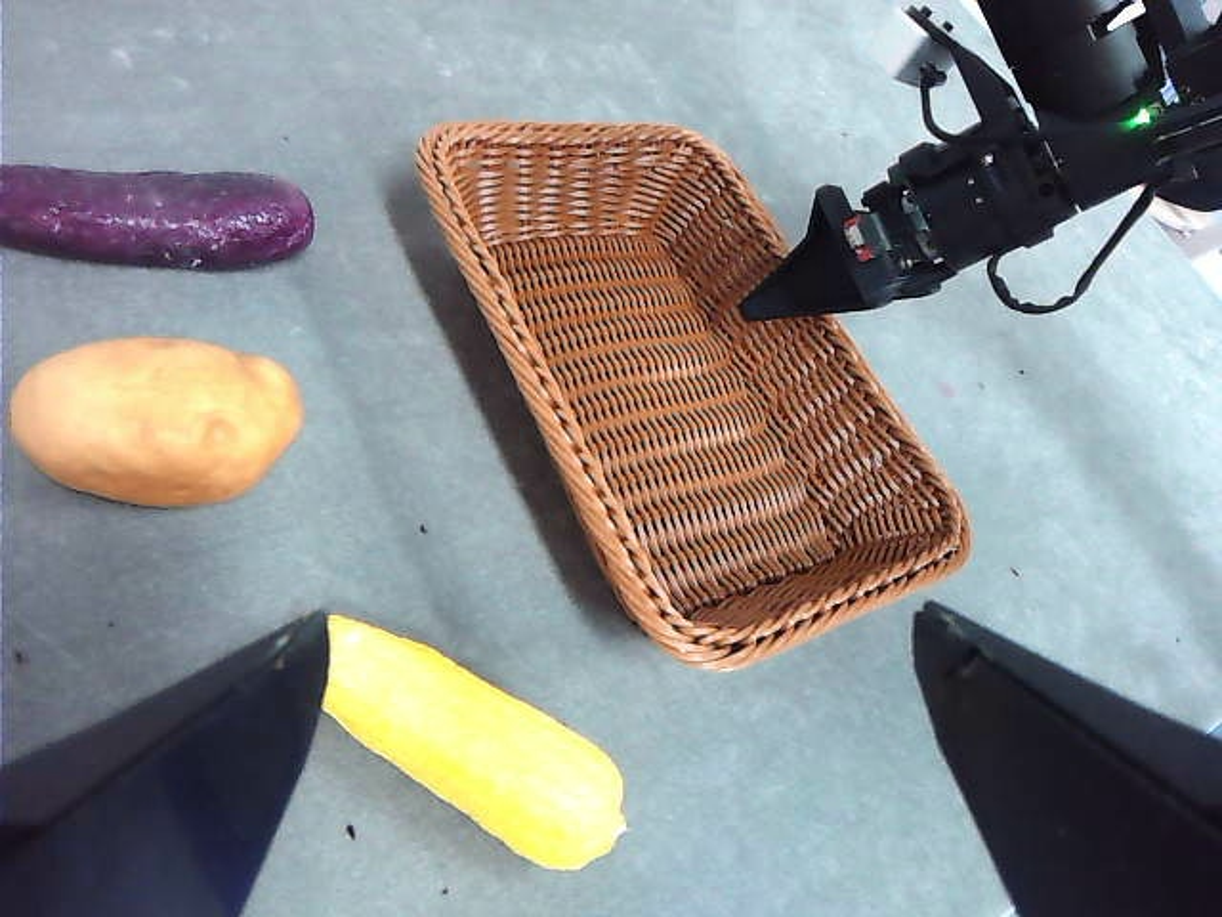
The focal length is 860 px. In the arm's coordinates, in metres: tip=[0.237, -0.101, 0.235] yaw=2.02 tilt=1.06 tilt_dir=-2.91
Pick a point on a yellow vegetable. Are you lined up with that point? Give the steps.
Yellow vegetable: at (480, 747)
Going straight down, the gripper lands: below the picture
Gap right in the picture: about 0.017 m
Gap up in the picture: about 0.052 m
Picture right, in the arm's axes = (cos(yaw), sin(yaw)) = (cos(2.02), sin(2.02)) = (-0.434, 0.901)
Picture up, in the arm's axes = (-sin(yaw), cos(yaw)) = (-0.901, -0.434)
Move = gap right * picture right + gap up * picture up = 0.017 * (-0.434, 0.901) + 0.052 * (-0.901, -0.434) = (-0.054, -0.007) m
Goal = tip + move = (0.237, -0.101) + (-0.054, -0.007) = (0.183, -0.108) m
Length of the move = sqrt((-0.054)^2 + (-0.007)^2) = 0.054 m
Lined up (within 0.02 m)? 0.054 >= 0.02, so no
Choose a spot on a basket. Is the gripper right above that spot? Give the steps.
Basket: at (841, 602)
Going straight down, the gripper lands: below the picture
Gap right in the picture: about 0.159 m
Gap up in the picture: about 0.124 m
Picture right, in the arm's axes = (cos(yaw), sin(yaw)) = (cos(2.02), sin(2.02)) = (-0.434, 0.901)
Picture up, in the arm's axes = (-sin(yaw), cos(yaw)) = (-0.901, -0.434)
Move = gap right * picture right + gap up * picture up = 0.159 * (-0.434, 0.901) + 0.124 * (-0.901, -0.434) = (-0.181, 0.089) m
Goal = tip + move = (0.237, -0.101) + (-0.181, 0.089) = (0.056, -0.012) m
Length of the move = sqrt((-0.181)^2 + 0.089^2) = 0.202 m
Lined up (within 0.02 m)? 0.202 >= 0.02, so no
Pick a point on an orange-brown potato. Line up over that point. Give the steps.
Orange-brown potato: at (155, 423)
Going straight down, the gripper lands: below the picture
Gap right in the picture: about -0.110 m
Gap up in the picture: about 0.138 m
Picture right, in the arm's axes = (cos(yaw), sin(yaw)) = (cos(2.02), sin(2.02)) = (-0.434, 0.901)
Picture up, in the arm's axes = (-sin(yaw), cos(yaw)) = (-0.901, -0.434)
Move = gap right * picture right + gap up * picture up = -0.110 * (-0.434, 0.901) + 0.138 * (-0.901, -0.434) = (-0.077, -0.159) m
Goal = tip + move = (0.237, -0.101) + (-0.077, -0.159) = (0.160, -0.260) m
Length of the move = sqrt((-0.077)^2 + (-0.159)^2) = 0.177 m
Already lined up (within 0.02 m)? 0.177 >= 0.02, so no
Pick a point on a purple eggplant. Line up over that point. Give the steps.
Purple eggplant: at (155, 214)
Going straight down, the gripper lands: below the picture
Gap right in the picture: about -0.147 m
Gap up in the picture: about 0.257 m
Picture right, in the arm's axes = (cos(yaw), sin(yaw)) = (cos(2.02), sin(2.02)) = (-0.434, 0.901)
Picture up, in the arm's axes = (-sin(yaw), cos(yaw)) = (-0.901, -0.434)
Move = gap right * picture right + gap up * picture up = -0.147 * (-0.434, 0.901) + 0.257 * (-0.901, -0.434) = (-0.168, -0.244) m
Goal = tip + move = (0.237, -0.101) + (-0.168, -0.244) = (0.069, -0.345) m
Length of the move = sqrt((-0.168)^2 + (-0.244)^2) = 0.296 m
Already lined up (within 0.02 m)? 0.296 >= 0.02, so no
